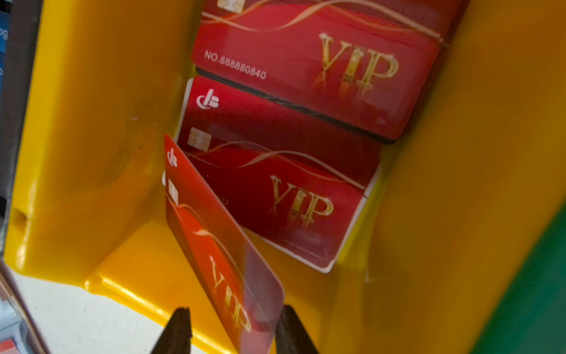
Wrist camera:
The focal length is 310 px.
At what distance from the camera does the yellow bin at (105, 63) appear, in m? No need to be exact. ~0.08 metres
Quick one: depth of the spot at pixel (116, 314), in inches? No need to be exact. ~7 inches
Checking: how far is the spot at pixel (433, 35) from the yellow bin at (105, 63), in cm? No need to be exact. ~11 centimetres
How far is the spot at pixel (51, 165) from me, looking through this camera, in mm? ~80 millimetres
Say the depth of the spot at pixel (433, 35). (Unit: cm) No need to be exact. ~11 centimetres
